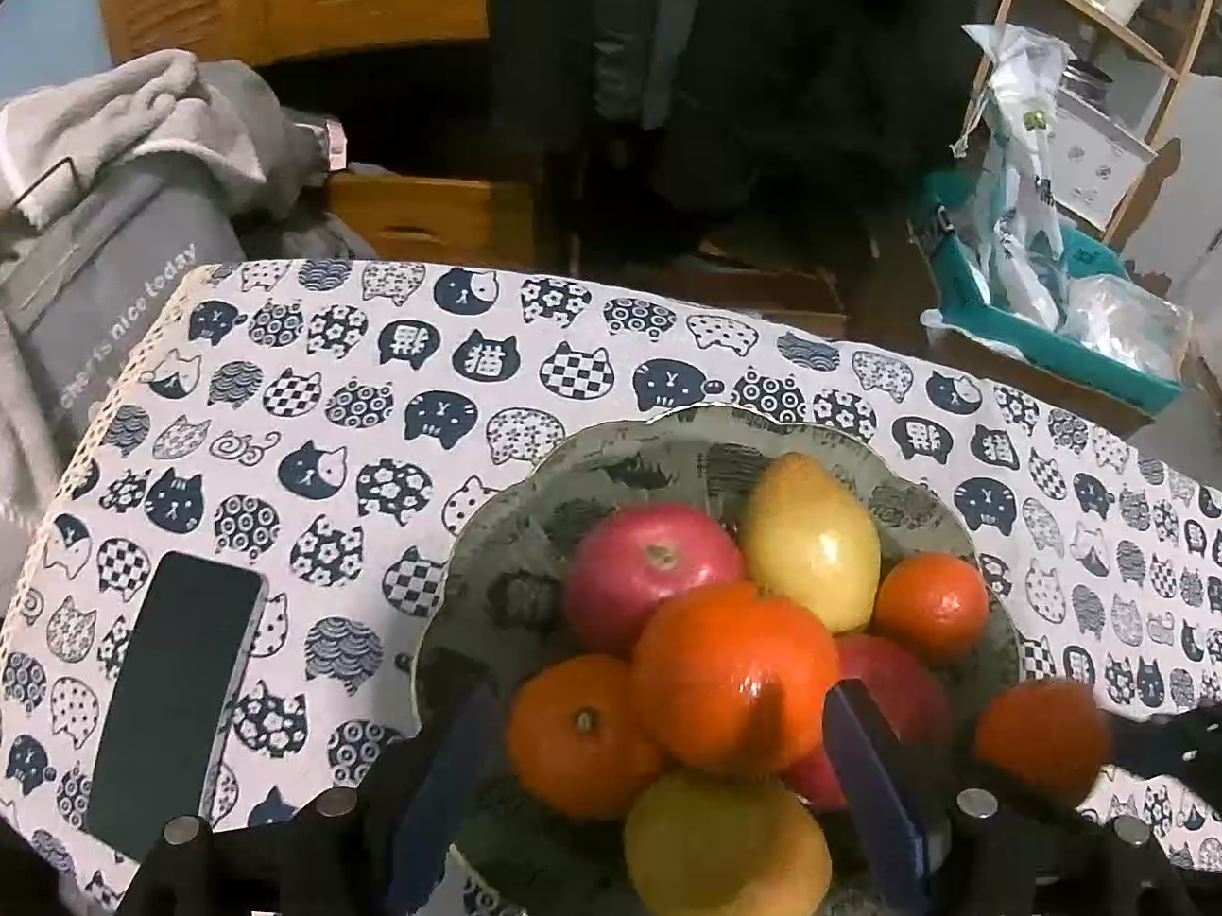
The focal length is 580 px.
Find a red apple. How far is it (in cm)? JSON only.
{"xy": [645, 555], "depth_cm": 21.7}
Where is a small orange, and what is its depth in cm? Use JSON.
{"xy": [581, 755], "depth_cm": 18.5}
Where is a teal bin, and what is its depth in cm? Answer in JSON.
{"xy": [1085, 256], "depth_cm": 57.9}
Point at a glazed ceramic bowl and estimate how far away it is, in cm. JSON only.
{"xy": [497, 628], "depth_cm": 25.6}
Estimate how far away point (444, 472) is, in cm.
28.4
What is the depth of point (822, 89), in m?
0.440
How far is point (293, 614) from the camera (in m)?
0.240
